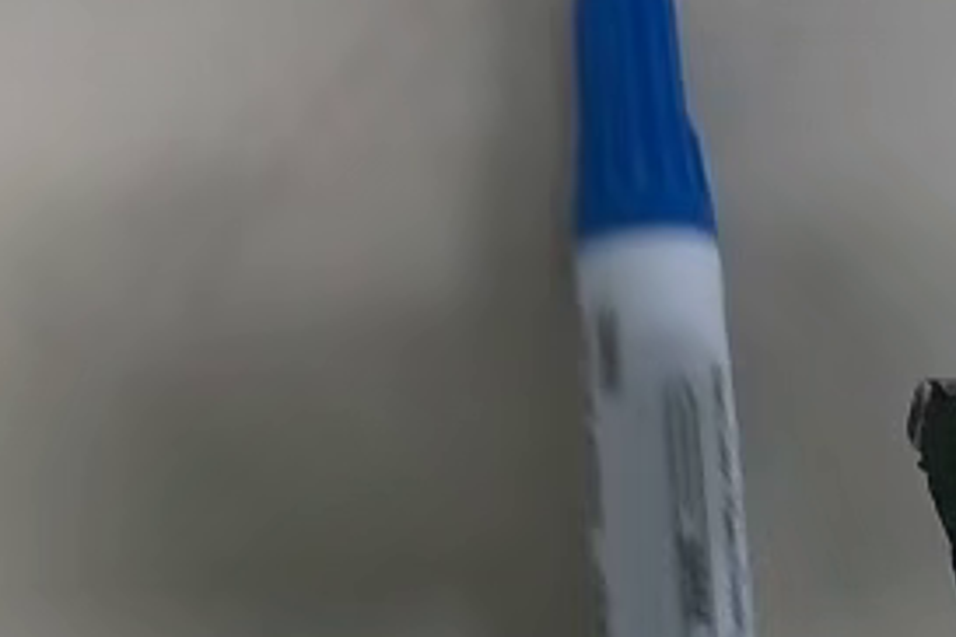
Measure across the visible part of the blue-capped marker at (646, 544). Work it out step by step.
True size ≈ 1.3 cm
Endpoints: (593, 548), (744, 539)
Size in pixels = √((744 − 593)² + (548 − 539)²) = 151 px
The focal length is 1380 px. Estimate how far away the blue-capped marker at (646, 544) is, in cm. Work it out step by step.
Distance = focal length × true size / size in pixels = 1380 × 1.3 / 151 = 11.9 cm
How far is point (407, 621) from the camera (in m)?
0.133
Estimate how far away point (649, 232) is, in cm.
12.8
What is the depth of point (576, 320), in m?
0.139
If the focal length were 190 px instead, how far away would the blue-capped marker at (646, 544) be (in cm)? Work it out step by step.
Distance = focal length × true size / size in pixels = 190 × 1.3 / 151 = 1.6 cm
